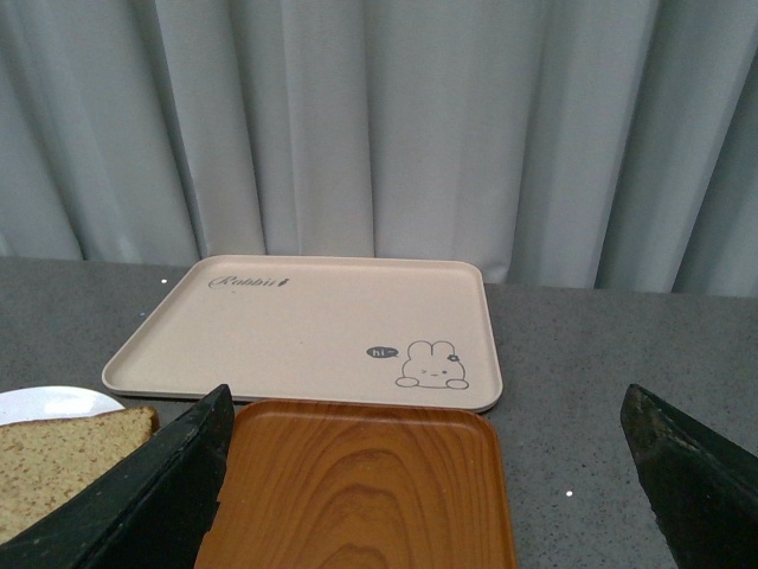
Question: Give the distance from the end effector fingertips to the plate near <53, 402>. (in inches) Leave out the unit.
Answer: 16.9

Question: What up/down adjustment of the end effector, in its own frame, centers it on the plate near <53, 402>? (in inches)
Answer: 8.6 down

